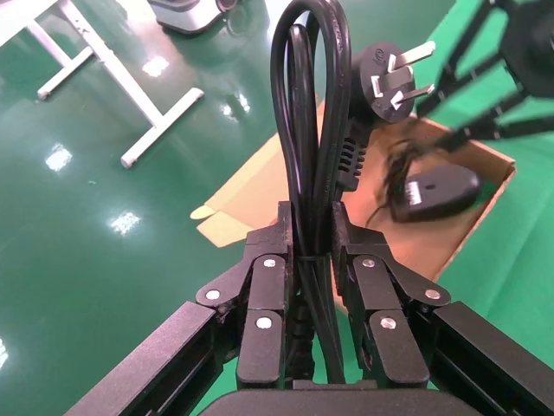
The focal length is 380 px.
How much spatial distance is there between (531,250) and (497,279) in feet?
0.17

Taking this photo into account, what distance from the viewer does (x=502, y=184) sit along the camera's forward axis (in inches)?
16.53

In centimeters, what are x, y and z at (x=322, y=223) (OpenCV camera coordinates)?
(1.9, 0.6, 15.7)

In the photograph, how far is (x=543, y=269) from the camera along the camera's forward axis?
1.271ft

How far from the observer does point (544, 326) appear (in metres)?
0.36

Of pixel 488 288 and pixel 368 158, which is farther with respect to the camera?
pixel 368 158

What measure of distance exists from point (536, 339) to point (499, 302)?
0.151 feet

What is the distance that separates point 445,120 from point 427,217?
15.7 cm

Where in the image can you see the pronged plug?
(386,77)

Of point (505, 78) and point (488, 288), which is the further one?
point (505, 78)

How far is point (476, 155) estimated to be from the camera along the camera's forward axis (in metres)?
0.43

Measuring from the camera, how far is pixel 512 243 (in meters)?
0.41

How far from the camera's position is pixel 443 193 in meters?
0.42

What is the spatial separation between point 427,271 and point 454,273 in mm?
30

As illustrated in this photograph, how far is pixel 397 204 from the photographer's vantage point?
441mm

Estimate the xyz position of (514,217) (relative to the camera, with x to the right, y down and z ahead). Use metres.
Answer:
(0.272, 0.011, 0.419)

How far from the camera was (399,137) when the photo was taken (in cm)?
50.0
